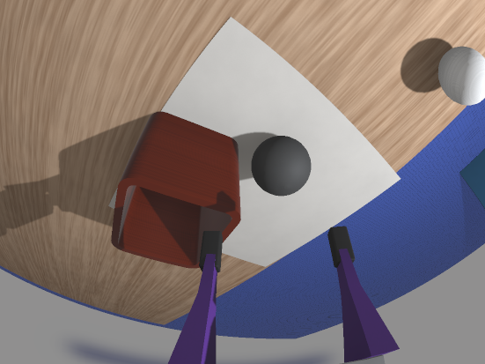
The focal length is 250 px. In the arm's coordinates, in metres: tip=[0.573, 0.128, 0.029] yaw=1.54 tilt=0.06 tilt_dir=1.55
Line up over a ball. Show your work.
Ball: pixel (281, 166)
Spot straight below the gripper: (257, 117)
Offset right in the image ~ 0.016 m
Offset up in the image ~ -0.019 m
Image right, in the arm's axes = (cos(yaw), sin(yaw)) = (cos(1.54), sin(1.54)) = (0.031, 1.000)
Image up, in the arm's axes = (-sin(yaw), cos(yaw)) = (-1.000, 0.031)
Move = offset right * image right + offset up * image up = 0.016 * (0.031, 1.000) + (-0.019) * (-1.000, 0.031) = (0.019, 0.015) m
New position = tip + move = (0.573, 0.128) + (0.019, 0.015) = (0.592, 0.143) m
Length of the move = sqrt(0.019**2 + 0.015**2) = 0.024 m
Lined up already (within 0.02 m)? 0.024 >= 0.02, so no
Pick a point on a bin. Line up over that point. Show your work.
Bin: pixel (182, 174)
Spot straight below the gripper: (257, 117)
Offset right in the image ~ -0.060 m
Offset up in the image ~ -0.002 m
Image right, in the arm's axes = (cos(yaw), sin(yaw)) = (cos(1.54), sin(1.54)) = (0.031, 1.000)
Image up, in the arm's axes = (-sin(yaw), cos(yaw)) = (-1.000, 0.031)
Move = offset right * image right + offset up * image up = -0.060 * (0.031, 1.000) + (-0.002) * (-1.000, 0.031) = (0.000, -0.060) m
New position = tip + move = (0.573, 0.128) + (0.000, -0.060) = (0.573, 0.068) m
Length of the move = sqrt(0.000**2 + (-0.060)**2) = 0.060 m
Lined up already (within 0.02 m)? 0.060 >= 0.02, so no
